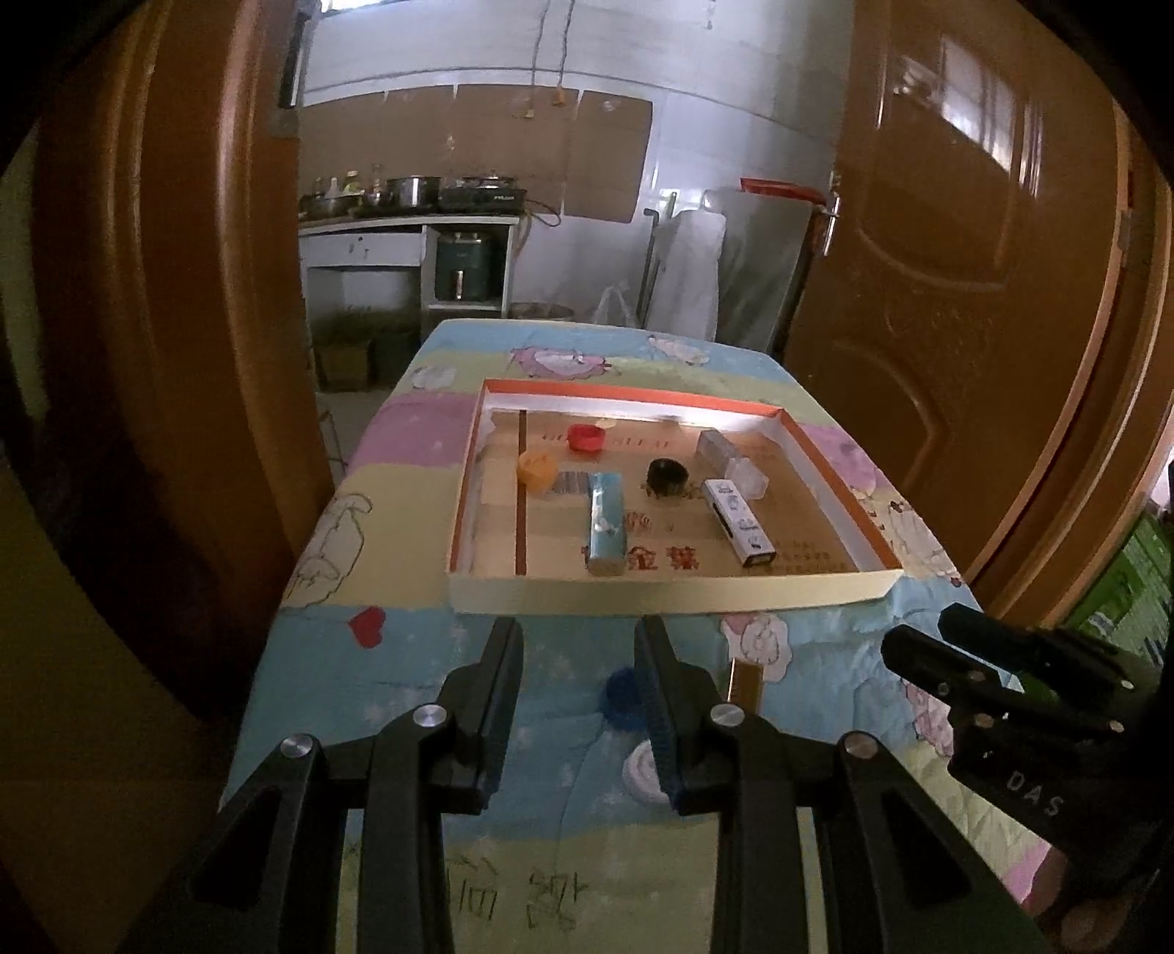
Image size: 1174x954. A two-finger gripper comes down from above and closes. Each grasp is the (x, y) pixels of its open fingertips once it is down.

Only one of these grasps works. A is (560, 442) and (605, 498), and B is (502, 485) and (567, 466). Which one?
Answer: B

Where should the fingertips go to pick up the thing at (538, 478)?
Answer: [[502, 473], [573, 479]]

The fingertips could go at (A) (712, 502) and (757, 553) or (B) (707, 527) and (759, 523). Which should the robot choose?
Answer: B

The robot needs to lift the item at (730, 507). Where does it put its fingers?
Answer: [[699, 524], [766, 528]]

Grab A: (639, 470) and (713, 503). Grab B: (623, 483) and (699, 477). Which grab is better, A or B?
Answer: B

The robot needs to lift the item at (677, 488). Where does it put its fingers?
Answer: [[633, 500], [694, 470]]

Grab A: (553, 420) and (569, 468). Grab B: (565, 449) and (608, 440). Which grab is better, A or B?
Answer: B

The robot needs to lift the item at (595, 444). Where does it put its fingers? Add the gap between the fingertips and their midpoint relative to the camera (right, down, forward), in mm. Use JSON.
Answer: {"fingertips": [[555, 440], [614, 444]], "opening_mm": 49, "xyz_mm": [2, -57, 364]}

